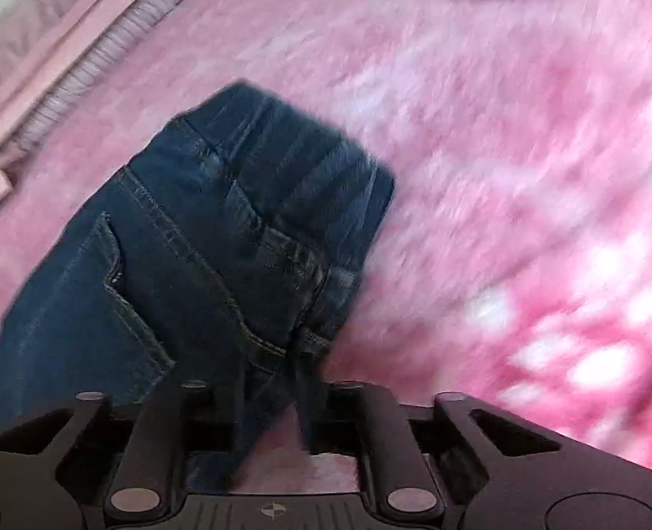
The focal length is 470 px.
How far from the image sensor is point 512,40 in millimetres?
224

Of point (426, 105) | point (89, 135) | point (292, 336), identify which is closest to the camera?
point (292, 336)

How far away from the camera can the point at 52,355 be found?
0.222 meters

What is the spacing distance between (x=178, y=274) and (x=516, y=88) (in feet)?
0.605

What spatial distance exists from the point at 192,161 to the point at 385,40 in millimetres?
162

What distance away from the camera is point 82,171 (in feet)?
1.650

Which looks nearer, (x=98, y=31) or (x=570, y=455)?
(x=570, y=455)

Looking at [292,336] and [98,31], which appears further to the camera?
[98,31]

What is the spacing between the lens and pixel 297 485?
6.19 inches

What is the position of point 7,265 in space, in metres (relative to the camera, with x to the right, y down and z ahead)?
(-0.407, 0.003, 0.505)

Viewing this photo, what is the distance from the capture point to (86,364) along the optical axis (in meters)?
0.208

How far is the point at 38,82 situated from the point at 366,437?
77.5 cm

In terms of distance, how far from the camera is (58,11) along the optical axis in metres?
0.583

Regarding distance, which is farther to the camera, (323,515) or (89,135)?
(89,135)

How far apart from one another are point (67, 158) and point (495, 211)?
58.3 centimetres

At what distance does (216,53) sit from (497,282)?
42.1cm

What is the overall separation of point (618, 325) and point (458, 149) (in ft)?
0.354

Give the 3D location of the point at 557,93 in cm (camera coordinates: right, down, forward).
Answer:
(11.0, -7.8, 19.0)

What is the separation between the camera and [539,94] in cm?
19.6

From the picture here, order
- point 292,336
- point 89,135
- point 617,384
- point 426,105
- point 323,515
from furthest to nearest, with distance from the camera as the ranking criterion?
point 89,135
point 426,105
point 292,336
point 617,384
point 323,515

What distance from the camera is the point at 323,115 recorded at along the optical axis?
0.284 meters

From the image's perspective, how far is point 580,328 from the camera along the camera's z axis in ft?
0.465

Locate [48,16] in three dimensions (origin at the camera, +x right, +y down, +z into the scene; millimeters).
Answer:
(-435, -403, 581)
